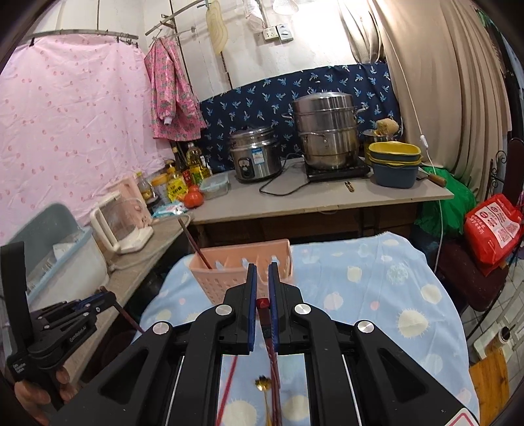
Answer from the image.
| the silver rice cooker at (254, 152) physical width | 23.4 centimetres. |
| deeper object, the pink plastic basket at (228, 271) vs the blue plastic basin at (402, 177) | The blue plastic basin. |
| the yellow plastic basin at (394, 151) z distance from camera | 70.8 centimetres. |
